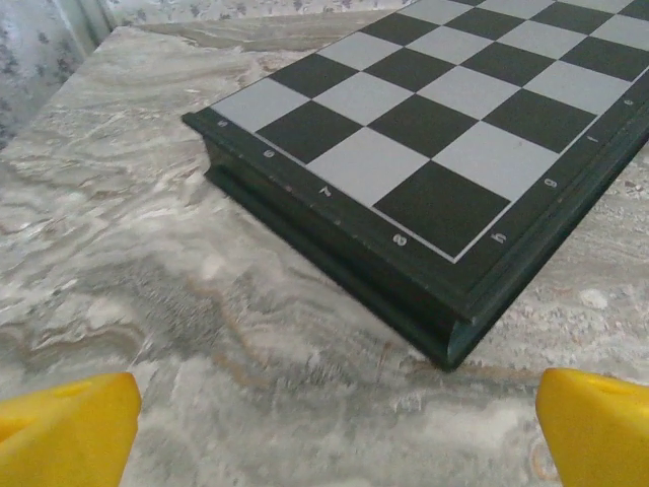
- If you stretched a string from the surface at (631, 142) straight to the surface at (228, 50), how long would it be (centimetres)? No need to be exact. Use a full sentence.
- The Euclidean distance from the surface at (631, 142) to the surface at (228, 50) measures 32 centimetres.
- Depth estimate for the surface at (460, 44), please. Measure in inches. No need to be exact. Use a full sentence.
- Relative to the camera, the surface at (460, 44) sits at a depth of 10 inches.
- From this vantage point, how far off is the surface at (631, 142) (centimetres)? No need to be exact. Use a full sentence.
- The surface at (631, 142) has a depth from the camera of 18 centimetres.
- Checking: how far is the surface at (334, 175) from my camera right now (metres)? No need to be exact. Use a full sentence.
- Measured from the camera, the surface at (334, 175) is 0.18 metres away.
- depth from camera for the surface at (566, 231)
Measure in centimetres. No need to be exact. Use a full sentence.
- Looking through the camera, the surface at (566, 231) is about 19 centimetres away.
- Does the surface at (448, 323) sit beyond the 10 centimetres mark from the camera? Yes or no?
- yes
